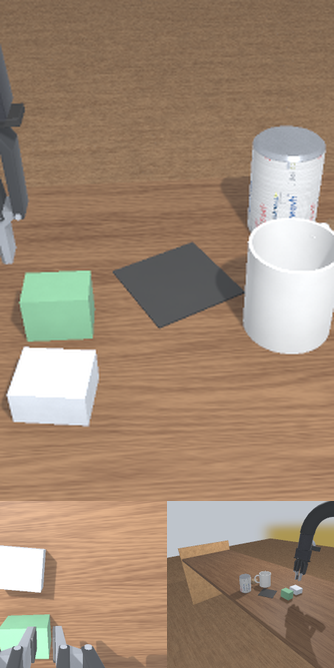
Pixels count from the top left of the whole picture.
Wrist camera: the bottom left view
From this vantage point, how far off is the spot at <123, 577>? 0.283 m
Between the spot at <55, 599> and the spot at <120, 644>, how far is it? 0.117 m
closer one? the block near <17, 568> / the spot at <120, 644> the block near <17, 568>
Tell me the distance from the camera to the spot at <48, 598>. 0.278 m
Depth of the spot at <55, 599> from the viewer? 0.280 m
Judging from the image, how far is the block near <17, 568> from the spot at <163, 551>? 0.188 m
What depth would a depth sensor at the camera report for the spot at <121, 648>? 0.305 m
